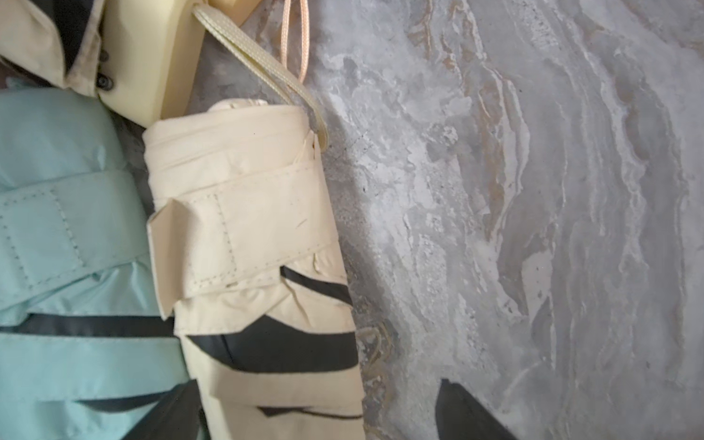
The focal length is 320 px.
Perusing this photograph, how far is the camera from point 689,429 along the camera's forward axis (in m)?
0.21

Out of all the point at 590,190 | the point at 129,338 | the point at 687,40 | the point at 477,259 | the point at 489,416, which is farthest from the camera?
the point at 687,40

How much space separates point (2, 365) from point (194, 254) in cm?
6.7

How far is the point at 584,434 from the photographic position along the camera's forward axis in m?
0.19

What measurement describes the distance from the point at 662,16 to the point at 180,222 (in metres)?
0.30

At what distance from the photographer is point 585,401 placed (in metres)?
0.19

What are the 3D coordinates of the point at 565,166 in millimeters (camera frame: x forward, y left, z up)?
(194, -120, 29)

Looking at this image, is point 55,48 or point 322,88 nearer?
point 55,48

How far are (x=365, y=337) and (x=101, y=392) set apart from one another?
0.11m

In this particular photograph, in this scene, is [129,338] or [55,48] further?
[129,338]

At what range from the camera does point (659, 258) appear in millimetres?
211

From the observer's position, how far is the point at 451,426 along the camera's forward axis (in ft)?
0.30

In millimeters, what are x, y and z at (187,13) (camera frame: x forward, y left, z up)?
(102, 56, 65)

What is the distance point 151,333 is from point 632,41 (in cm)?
29.9

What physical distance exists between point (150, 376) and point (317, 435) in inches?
2.52

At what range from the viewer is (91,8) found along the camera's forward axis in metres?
0.09

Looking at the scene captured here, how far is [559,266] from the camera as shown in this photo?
19.0 centimetres

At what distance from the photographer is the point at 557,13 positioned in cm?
19.6

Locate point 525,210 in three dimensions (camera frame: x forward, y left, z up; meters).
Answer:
(0.185, -0.094, 0.005)

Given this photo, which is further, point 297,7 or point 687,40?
point 687,40

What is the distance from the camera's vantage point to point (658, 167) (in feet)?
0.70

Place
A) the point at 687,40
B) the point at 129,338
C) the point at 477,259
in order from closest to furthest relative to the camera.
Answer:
1. the point at 129,338
2. the point at 477,259
3. the point at 687,40

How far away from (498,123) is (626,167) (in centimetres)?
9.0
